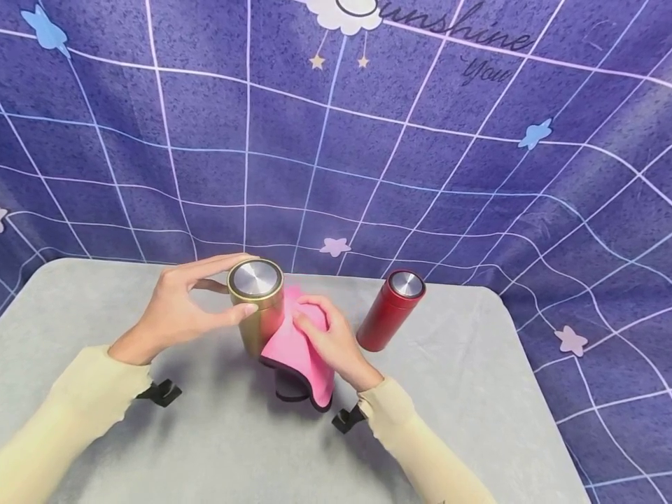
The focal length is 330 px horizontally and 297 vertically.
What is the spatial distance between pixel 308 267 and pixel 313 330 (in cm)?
30.1

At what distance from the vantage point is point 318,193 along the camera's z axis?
1.853 feet

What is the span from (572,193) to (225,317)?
2.015ft

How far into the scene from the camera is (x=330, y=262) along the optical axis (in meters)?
0.729

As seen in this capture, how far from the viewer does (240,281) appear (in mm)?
375

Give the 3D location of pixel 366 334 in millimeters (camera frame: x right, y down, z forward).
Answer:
(58, 175, 634)

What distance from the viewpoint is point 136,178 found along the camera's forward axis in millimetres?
542

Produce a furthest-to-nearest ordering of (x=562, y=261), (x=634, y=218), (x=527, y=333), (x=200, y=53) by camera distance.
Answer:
1. (x=527, y=333)
2. (x=562, y=261)
3. (x=634, y=218)
4. (x=200, y=53)

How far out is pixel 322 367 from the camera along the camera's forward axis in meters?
0.496

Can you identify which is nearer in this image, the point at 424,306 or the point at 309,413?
the point at 309,413

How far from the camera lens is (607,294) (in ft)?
1.833

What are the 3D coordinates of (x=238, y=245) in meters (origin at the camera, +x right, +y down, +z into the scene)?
(-0.190, -0.013, 0.650)

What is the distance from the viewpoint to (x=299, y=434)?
20.92 inches

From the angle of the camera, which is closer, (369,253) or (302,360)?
(302,360)

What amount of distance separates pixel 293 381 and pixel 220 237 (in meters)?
0.327

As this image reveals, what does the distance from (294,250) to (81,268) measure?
0.429m

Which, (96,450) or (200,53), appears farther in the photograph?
(96,450)

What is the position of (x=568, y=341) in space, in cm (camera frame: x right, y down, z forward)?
(44.1, 18.9, 62.5)

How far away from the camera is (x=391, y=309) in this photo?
1.797 feet

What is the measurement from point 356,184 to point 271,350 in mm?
307

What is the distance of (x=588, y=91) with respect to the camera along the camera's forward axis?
432 mm

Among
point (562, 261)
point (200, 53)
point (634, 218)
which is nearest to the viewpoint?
point (200, 53)

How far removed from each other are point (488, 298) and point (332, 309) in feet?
1.533
